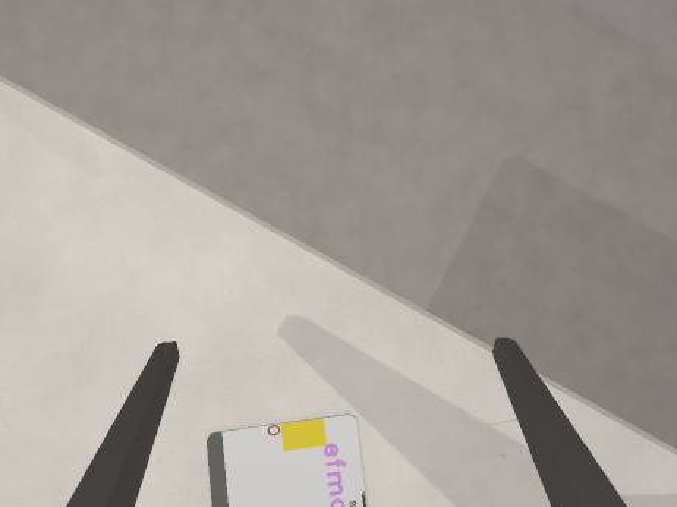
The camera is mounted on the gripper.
Question: How far forward, along the gripper's axis, is pixel 31,416 from the tips of the jaws? Roughly is fine. Reply in plain English.
Answer: Something like 9 millimetres.

Question: I need to line up with pixel 31,416. How far sideways? Roughly is fine. Reply in plain English.
Answer: 108 millimetres to the left, more or less.

Question: Suppose you drive the end effector forward by 90 millimetres. Would you still come up short of pixel 326,268?
Answer: no

Question: how much do we shift the wrist sideways to center the fingers on pixel 326,268
Roughly is fine. Reply in plain English.
Answer: From here, 3 millimetres to the left.

